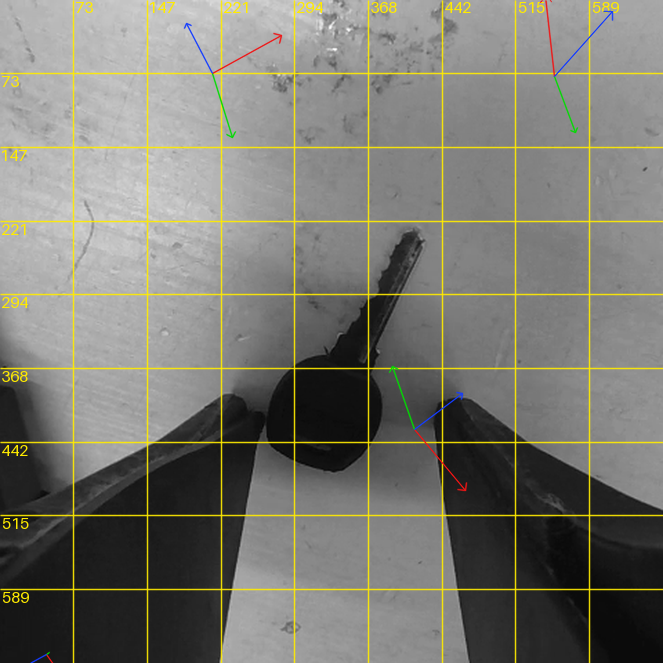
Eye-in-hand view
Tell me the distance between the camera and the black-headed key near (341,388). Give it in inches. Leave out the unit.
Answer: 5.5
